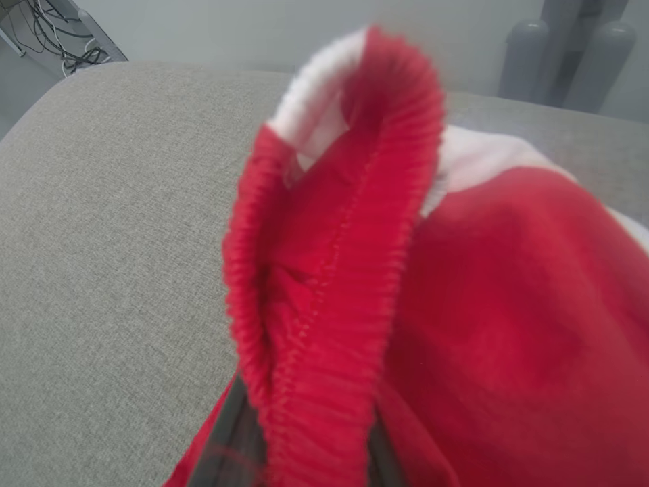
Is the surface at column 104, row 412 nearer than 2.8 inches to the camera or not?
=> No
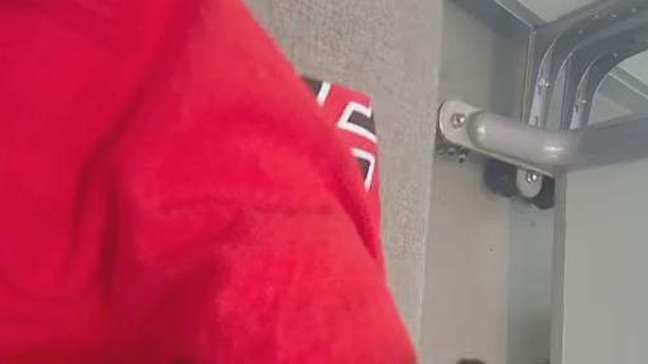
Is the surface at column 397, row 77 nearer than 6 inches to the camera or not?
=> No
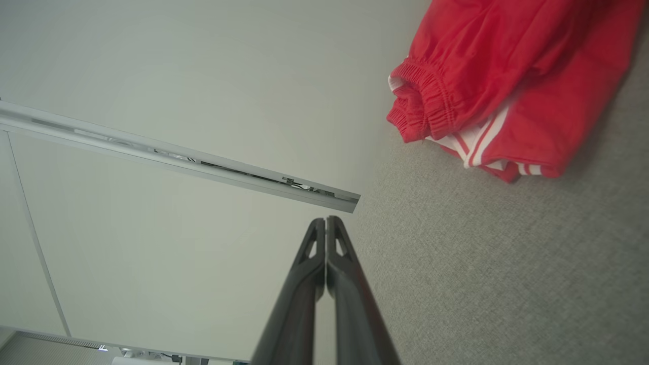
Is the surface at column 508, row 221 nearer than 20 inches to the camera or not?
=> Yes
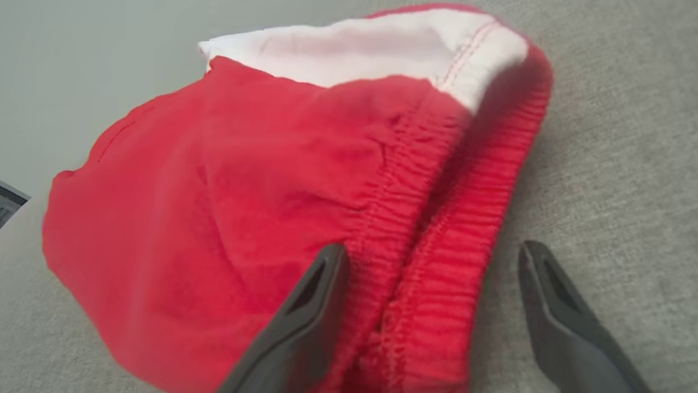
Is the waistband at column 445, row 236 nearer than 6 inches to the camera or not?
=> Yes
